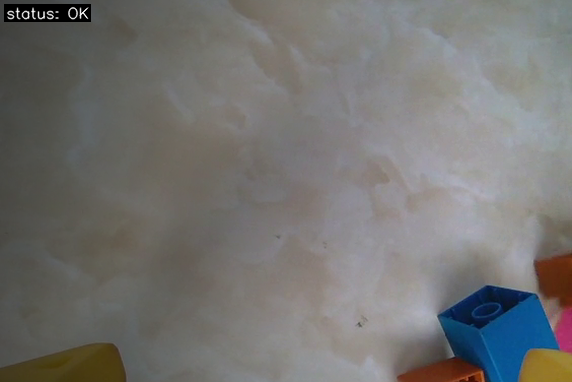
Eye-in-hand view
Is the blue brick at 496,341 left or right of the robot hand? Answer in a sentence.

To grasp the blue brick at 496,341, the jaws have to slide right.

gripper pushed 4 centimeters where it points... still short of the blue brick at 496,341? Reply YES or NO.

YES

